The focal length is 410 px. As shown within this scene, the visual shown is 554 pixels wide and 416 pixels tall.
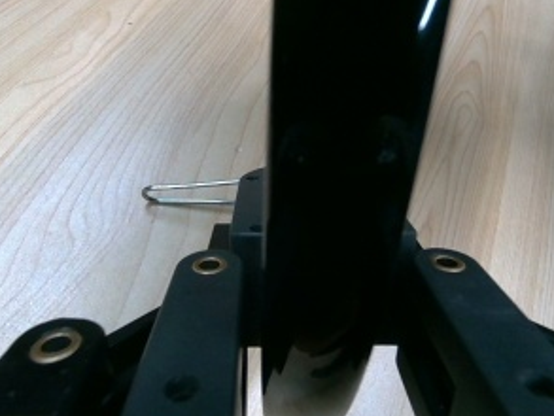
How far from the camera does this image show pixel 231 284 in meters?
0.074

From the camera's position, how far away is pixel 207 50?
26.1 cm

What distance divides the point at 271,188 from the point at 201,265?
0.026 metres

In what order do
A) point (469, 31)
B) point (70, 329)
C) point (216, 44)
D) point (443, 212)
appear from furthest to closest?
point (469, 31) > point (216, 44) > point (443, 212) > point (70, 329)

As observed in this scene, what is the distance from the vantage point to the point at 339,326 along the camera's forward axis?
0.244ft

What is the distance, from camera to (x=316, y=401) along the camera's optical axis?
8.7 cm

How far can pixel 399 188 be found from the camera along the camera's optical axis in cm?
6.2

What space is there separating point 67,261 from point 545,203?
0.885 ft

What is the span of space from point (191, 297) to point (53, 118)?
0.190 m

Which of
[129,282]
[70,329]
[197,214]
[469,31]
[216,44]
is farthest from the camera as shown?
[469,31]

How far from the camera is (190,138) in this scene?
0.740ft

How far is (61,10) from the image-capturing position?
255 millimetres

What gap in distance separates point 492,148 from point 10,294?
280 millimetres

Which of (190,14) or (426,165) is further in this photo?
(190,14)

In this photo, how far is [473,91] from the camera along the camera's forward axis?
0.289 metres

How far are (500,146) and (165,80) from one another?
0.711ft

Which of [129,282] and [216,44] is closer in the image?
[129,282]

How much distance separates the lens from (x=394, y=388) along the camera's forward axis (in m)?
0.181

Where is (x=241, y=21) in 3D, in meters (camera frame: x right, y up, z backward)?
(-0.024, 0.127, -0.280)

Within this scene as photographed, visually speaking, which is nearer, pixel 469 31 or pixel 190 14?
pixel 190 14

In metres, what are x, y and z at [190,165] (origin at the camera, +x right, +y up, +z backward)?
(-0.046, 0.023, -0.217)

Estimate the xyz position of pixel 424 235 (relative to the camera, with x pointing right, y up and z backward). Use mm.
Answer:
(80, -15, -223)

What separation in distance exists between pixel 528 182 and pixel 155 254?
22.8cm
